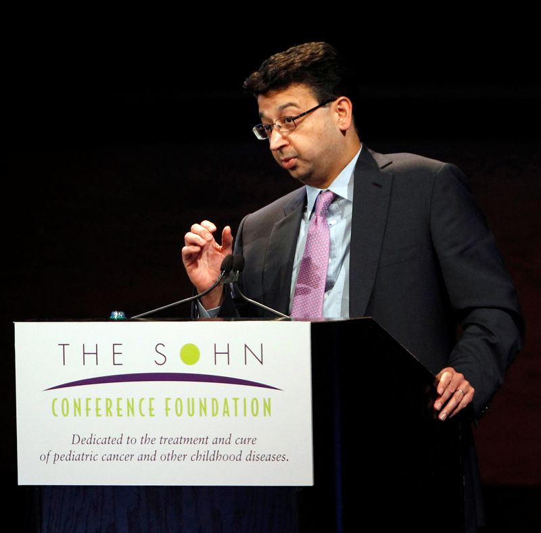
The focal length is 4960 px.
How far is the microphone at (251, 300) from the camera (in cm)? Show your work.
Edges: (236, 255), (288, 319)
Physical size across the line of sight: about 15.1 cm
Apparent size = sqrt((288 - 236)^2 + (319 - 255)^2) = 82 px
Depth = focal length * physical size / apparent size = 4960 * 15.1 / 82 = 913.4 cm
